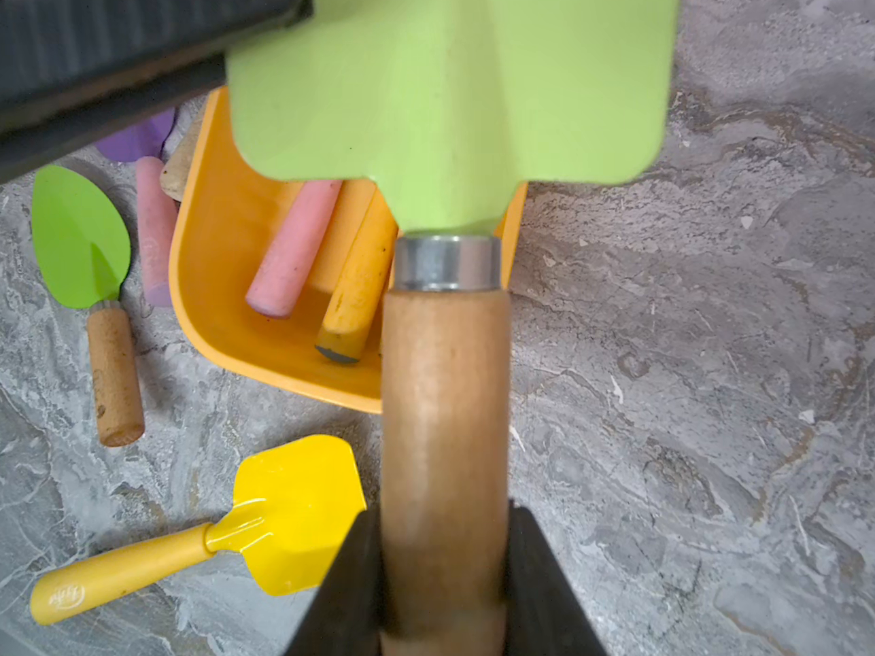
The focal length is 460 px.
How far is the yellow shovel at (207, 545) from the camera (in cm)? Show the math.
Physical size ≈ 19.7 cm
Edge pixels: (30, 605), (361, 494)
Apparent size = √((361 - 30)² + (605 - 494)²) = 349 px
Depth = focal length × physical size / apparent size = 460 × 19.7 / 349 = 26.0 cm
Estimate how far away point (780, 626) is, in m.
0.20
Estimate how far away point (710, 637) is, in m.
0.20
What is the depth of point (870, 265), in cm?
21.0
